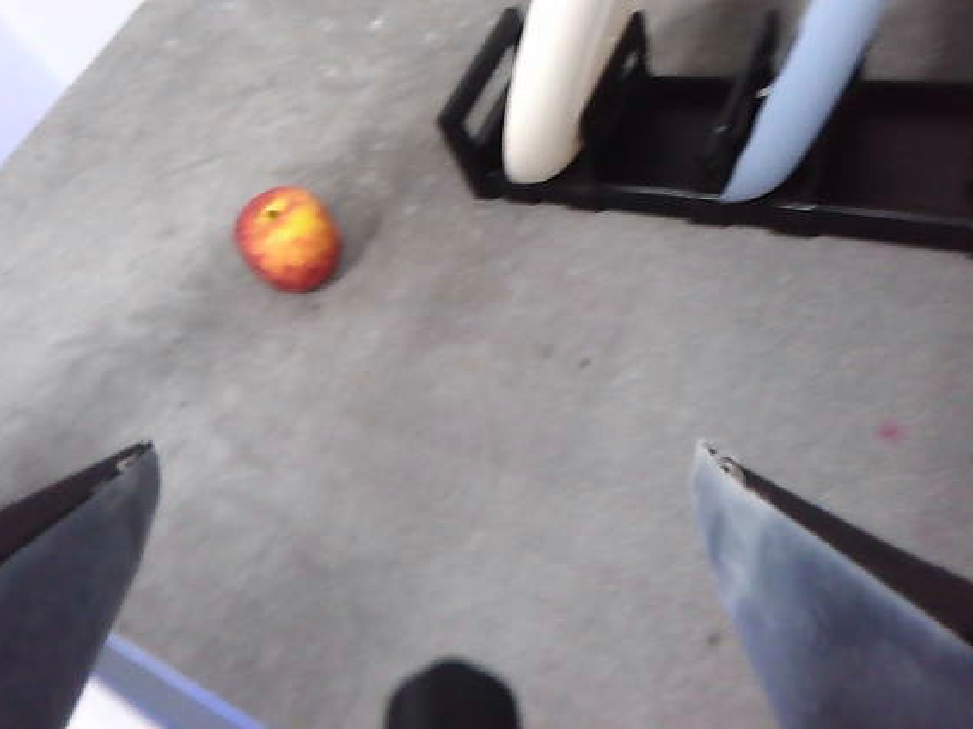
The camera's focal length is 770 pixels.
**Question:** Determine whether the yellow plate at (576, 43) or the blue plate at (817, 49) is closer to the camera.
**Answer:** The blue plate, it seems.

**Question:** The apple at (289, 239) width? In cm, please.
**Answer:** I'd estimate 6.8 cm.

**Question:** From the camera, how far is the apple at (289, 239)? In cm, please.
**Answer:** Roughly 54.2 cm.

